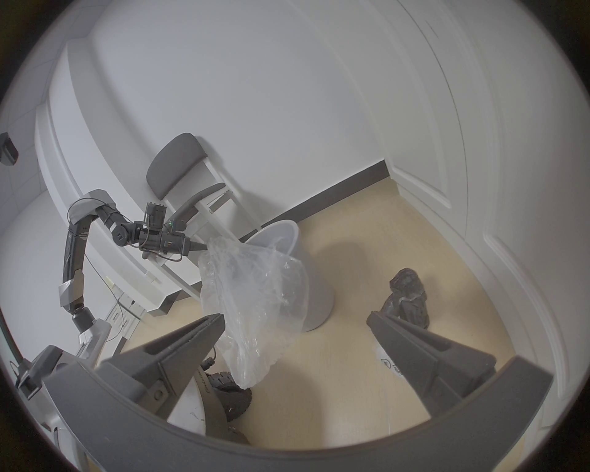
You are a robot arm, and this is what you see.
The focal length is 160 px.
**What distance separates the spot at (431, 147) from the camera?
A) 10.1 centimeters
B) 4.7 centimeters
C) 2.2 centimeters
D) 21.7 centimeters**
D)

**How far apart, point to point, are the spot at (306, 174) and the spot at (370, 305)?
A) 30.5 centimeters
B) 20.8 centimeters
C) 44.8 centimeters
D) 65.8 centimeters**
D)

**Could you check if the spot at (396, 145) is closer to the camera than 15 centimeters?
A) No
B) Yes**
A)

